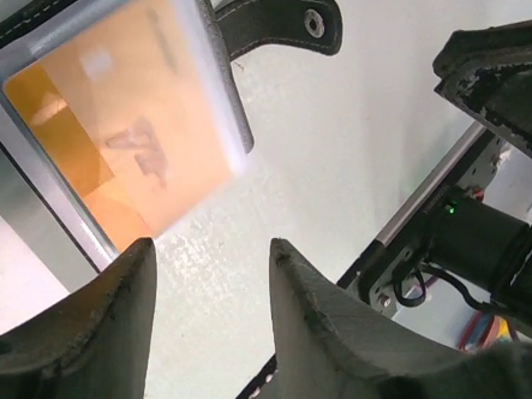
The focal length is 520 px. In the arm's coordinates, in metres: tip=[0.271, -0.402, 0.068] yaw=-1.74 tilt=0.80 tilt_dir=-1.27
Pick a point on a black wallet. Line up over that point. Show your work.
Black wallet: at (282, 17)
Spot straight below the gripper: (123, 189)
Offset right in the picture ≈ 0.065 m
Offset up in the picture ≈ 0.049 m
Picture right, in the arm's axes = (cos(yaw), sin(yaw)) = (cos(-1.74), sin(-1.74)) = (-0.168, -0.986)
Picture up, in the arm's axes = (-sin(yaw), cos(yaw)) = (0.986, -0.168)
Move = offset right × picture right + offset up × picture up = 0.065 × (-0.168, -0.986) + 0.049 × (0.986, -0.168) = (0.037, -0.072) m
Goal = tip + move = (0.271, -0.402) + (0.037, -0.072) = (0.308, -0.474) m
Distance to move = √(0.037² + (-0.072)²) = 0.081 m
Lined up before the move (within 0.02 m)? 0.081 ≥ 0.02, so no
